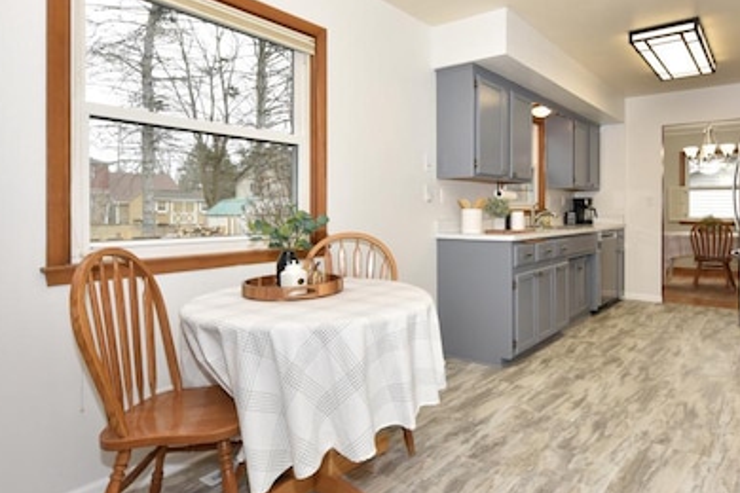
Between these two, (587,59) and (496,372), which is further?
(587,59)

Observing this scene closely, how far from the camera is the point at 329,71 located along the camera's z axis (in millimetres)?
2951

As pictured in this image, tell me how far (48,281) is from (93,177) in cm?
45

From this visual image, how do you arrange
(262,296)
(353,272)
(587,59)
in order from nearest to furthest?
(262,296), (353,272), (587,59)

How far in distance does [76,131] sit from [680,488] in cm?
272

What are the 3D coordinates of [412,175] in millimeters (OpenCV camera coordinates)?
(323, -516, 3573)

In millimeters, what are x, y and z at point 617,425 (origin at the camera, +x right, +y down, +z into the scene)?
(1262, 902, 2493)

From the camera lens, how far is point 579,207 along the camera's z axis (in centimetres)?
560

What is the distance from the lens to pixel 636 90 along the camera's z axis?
5279 mm

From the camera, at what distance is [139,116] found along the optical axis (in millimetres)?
2261

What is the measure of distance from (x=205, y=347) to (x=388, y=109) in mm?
2148

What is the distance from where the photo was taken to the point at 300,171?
2.92 meters

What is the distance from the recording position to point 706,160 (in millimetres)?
7413

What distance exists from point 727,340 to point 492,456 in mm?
2897

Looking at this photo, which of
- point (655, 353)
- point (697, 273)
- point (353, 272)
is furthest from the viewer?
point (697, 273)

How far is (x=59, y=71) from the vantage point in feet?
6.41

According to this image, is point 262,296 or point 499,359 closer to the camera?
point 262,296

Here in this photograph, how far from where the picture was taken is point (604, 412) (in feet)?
8.72

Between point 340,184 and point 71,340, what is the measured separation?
4.96 ft

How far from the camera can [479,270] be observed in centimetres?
360

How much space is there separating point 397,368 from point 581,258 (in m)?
3.49

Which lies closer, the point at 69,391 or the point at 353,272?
the point at 69,391

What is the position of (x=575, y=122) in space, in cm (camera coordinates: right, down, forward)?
(227, -137, 520)
